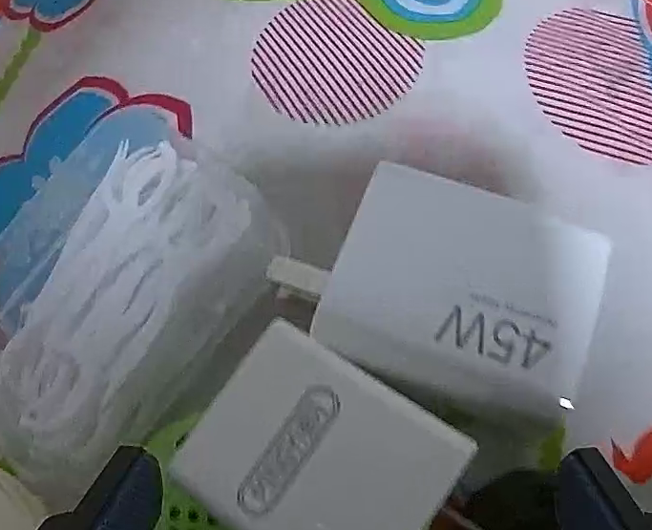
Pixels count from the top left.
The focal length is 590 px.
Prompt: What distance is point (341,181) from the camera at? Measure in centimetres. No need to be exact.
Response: 16 centimetres or so.

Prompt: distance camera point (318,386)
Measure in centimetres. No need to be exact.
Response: It's about 11 centimetres away.

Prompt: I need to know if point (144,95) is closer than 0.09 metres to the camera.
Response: No

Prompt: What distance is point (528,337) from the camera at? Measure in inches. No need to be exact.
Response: Close to 4 inches.

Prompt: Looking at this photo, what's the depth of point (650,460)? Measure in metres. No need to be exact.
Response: Close to 0.12 metres.

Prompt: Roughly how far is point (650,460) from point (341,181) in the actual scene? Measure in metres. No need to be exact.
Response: Roughly 0.11 metres.

